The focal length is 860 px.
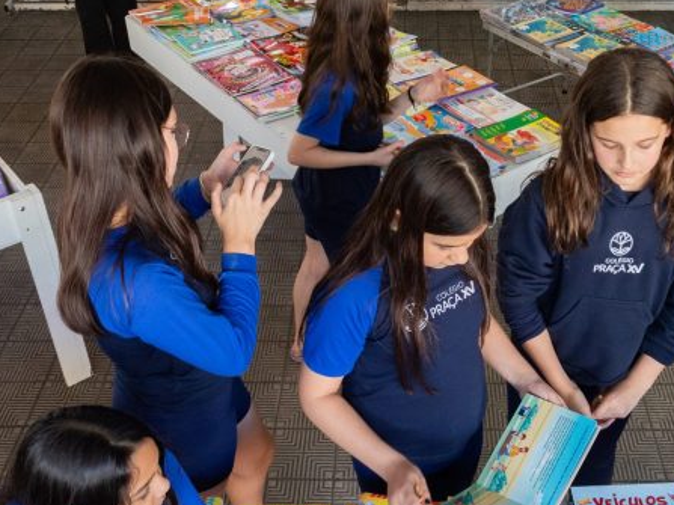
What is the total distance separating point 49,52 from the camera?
19.5ft

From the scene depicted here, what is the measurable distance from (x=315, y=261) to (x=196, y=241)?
126 centimetres

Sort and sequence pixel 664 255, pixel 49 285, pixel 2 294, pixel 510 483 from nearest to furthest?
pixel 510 483
pixel 664 255
pixel 49 285
pixel 2 294

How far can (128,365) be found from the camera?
2022mm

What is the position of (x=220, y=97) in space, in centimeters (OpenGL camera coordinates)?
(-47, 65, -360)

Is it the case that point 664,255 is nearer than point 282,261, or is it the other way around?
point 664,255

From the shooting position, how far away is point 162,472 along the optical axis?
1.56 m

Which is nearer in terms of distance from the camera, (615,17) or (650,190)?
(650,190)

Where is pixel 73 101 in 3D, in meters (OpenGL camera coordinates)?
(-0.54, 0.31, -1.82)

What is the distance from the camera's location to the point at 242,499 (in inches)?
95.7

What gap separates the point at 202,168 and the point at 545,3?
6.57ft

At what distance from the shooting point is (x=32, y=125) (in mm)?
5142

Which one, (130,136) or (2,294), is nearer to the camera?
(130,136)

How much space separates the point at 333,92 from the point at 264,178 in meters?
0.86

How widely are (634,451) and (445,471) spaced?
1287mm

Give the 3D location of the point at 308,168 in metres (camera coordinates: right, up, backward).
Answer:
(-0.09, 0.29, -2.93)

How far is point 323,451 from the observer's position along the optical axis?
3.09 m

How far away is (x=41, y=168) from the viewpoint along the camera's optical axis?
187 inches

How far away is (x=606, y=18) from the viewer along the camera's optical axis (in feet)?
13.8

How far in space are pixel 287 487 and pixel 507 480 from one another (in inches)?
58.6

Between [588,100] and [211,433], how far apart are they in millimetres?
1213

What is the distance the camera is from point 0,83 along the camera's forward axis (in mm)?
5605

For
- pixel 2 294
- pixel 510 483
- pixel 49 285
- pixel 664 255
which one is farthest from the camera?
pixel 2 294
